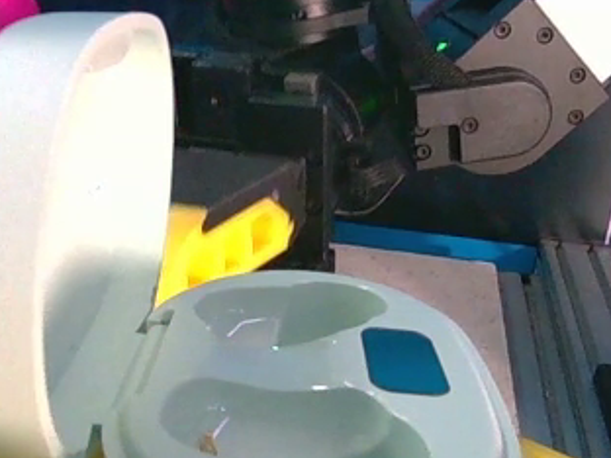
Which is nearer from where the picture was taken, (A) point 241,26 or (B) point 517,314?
(A) point 241,26

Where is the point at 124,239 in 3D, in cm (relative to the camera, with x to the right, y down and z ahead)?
(-2.3, 0.1, 9.7)

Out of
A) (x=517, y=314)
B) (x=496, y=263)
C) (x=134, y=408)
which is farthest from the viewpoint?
(x=496, y=263)

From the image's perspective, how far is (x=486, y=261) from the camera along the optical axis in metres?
0.73

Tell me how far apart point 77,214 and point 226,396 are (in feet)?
0.09

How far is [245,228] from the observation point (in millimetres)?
196

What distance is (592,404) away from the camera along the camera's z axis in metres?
0.51

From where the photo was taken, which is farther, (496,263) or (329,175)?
(496,263)

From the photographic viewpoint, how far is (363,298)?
0.320ft

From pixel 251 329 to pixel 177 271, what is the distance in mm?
87

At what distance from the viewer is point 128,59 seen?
85 millimetres

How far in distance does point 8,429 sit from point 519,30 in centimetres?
26.5

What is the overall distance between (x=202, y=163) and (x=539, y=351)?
43.9 cm

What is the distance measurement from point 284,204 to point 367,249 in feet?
1.58

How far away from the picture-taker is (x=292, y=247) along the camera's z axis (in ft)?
0.77

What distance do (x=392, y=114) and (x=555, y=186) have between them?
443 millimetres

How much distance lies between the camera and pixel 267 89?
0.23m

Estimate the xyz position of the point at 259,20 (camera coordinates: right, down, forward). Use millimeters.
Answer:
(-17, -78, 284)

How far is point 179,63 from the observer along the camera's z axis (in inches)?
9.15

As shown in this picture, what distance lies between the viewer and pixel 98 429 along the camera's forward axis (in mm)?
74

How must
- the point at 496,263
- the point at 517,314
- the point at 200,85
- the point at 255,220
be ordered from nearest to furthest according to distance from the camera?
the point at 255,220 < the point at 200,85 < the point at 517,314 < the point at 496,263

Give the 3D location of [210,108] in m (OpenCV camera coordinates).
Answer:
(-0.029, -0.036, 0.228)

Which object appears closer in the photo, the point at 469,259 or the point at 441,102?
the point at 441,102
